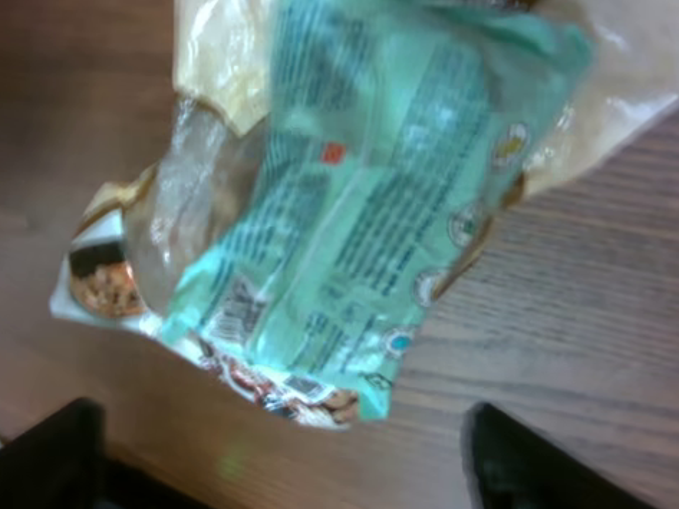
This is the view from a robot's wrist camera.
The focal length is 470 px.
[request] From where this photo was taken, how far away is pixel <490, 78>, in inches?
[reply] ~4.1in
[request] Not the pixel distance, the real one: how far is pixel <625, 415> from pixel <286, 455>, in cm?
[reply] ~16.4cm
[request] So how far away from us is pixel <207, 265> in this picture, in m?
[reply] ~0.134m
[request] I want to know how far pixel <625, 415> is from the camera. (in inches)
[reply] ~6.8in
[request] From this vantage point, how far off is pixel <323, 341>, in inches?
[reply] ~5.4in
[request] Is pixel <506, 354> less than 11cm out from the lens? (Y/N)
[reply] N
